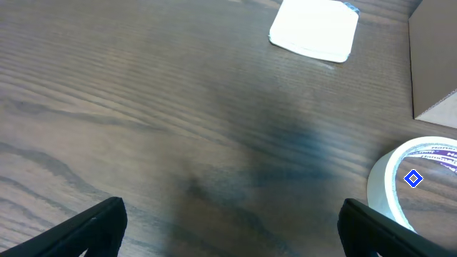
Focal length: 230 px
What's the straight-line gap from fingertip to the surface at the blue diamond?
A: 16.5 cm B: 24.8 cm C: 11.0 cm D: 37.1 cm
A
